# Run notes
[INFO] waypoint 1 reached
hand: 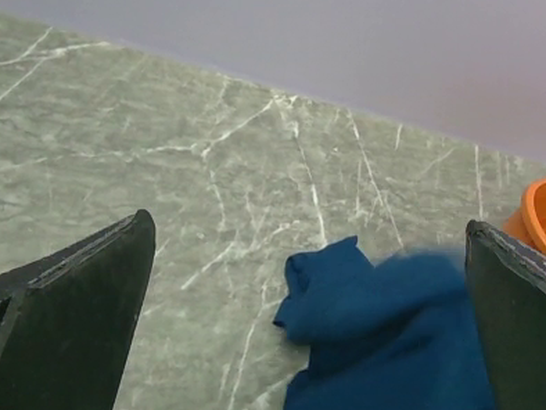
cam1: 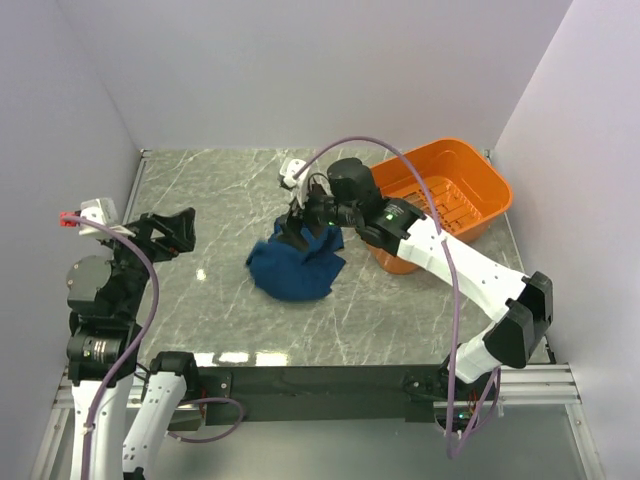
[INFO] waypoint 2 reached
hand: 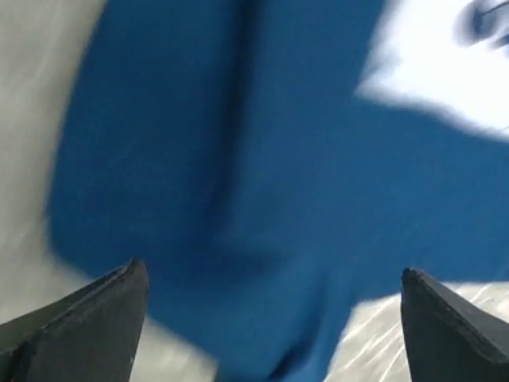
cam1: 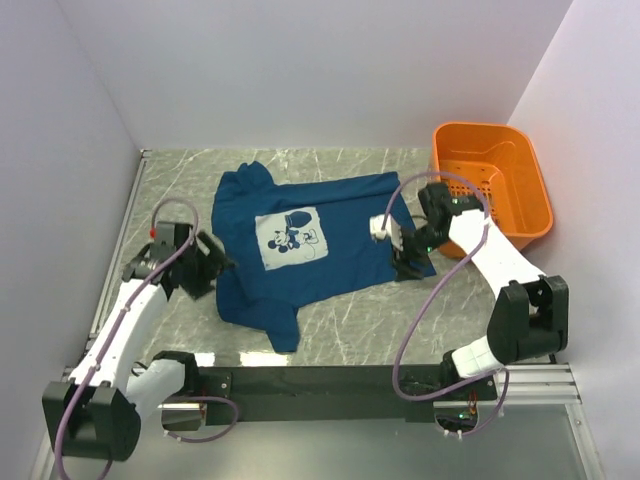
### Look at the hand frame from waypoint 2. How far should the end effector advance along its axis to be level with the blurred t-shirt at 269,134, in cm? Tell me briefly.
10.6 cm ahead.

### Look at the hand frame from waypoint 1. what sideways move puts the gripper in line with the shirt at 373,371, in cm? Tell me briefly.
That's 4.4 cm to the right.

